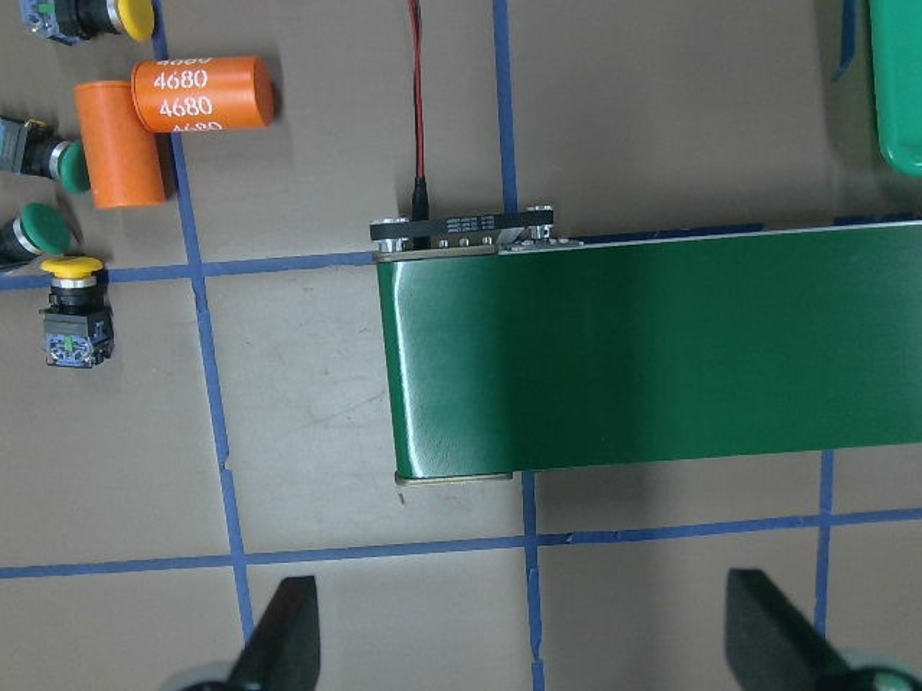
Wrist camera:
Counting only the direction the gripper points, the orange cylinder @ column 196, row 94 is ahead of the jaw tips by 0.304 m.
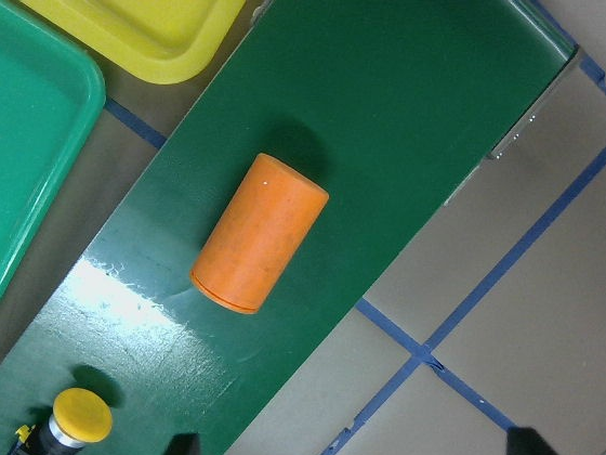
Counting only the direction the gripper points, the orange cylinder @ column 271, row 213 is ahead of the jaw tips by 0.120 m.
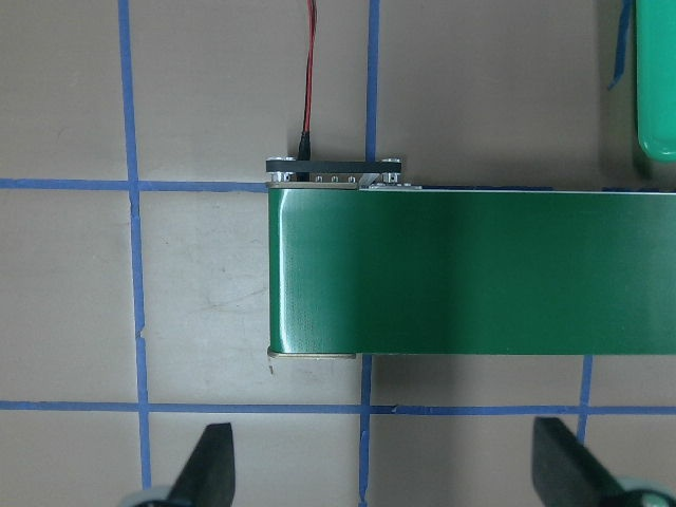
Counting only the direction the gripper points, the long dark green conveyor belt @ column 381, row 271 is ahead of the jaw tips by 0.281 m.
